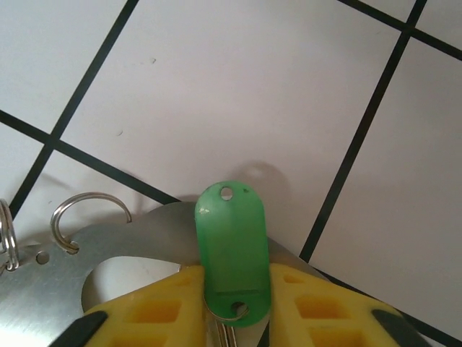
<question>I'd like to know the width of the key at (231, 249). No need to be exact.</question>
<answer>About 2 cm</answer>
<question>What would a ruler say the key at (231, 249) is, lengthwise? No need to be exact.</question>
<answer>About 5 cm</answer>
